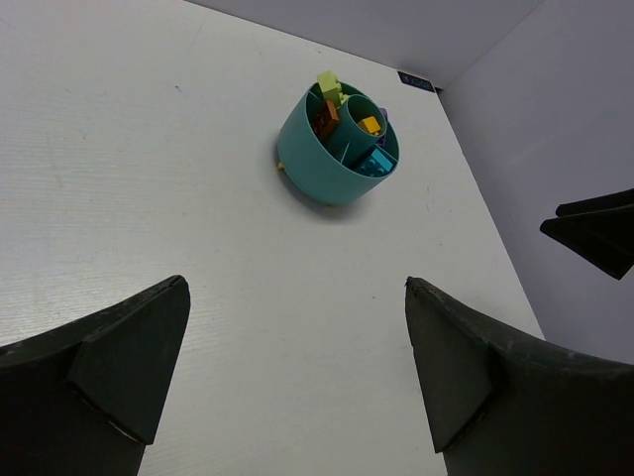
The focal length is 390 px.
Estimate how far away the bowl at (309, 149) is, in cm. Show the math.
Physical size: about 14.4 cm
Edges: (306, 193), (371, 100)
Size in the image = sqrt((371 - 306)^2 + (193 - 100)^2) = 113 px
Distance = focal length * physical size / size in the image = 390 * 14.4 / 113 = 49.7 cm
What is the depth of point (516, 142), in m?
0.785
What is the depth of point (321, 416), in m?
0.416
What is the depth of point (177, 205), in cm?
42.9
